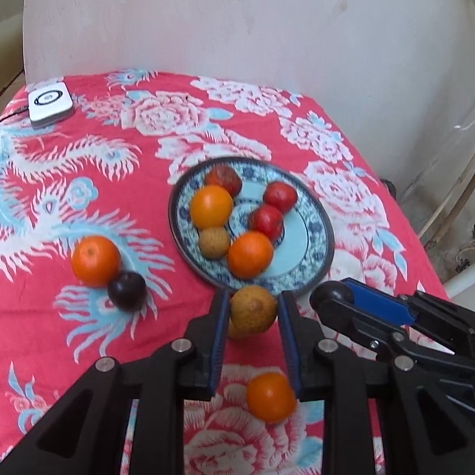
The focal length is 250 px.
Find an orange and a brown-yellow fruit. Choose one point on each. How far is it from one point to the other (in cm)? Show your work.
Orange: pixel (251, 252), depth: about 16.7 cm
Brown-yellow fruit: pixel (214, 241), depth: about 17.4 cm
Gap across the image: about 2.6 cm
Depth gap = 17.4 - 16.7 = 0.7 cm
Total distance = sqrt(gap across the image^2 + depth gap^2) = sqrt(2.6^2 + 0.7^2) = 2.7 cm
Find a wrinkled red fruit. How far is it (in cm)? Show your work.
Position in the image: (264, 219)
Edges: (252, 212), (282, 229)
Size in pixels = sqrt((282 - 252)^2 + (229 - 212)^2) = 34 px
Actual size: about 2.7 cm
Depth = focal length * actual size / size in pixels = 250 * 2.7 / 34 = 19.9 cm
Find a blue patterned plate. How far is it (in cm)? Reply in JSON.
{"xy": [306, 243], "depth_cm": 22.8}
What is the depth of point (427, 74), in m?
0.47
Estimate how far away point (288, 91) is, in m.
0.45
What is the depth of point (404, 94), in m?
0.52
